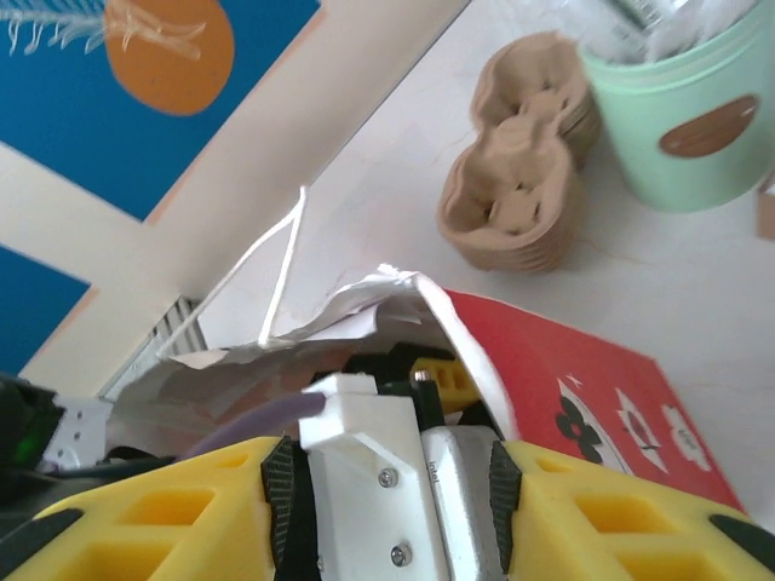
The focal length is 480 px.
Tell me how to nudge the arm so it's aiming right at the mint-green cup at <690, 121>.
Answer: Right: 19.2 centimeters; up: 3.3 centimeters.
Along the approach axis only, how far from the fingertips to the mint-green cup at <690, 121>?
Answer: 25.2 centimeters.
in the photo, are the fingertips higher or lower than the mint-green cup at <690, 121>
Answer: Lower.
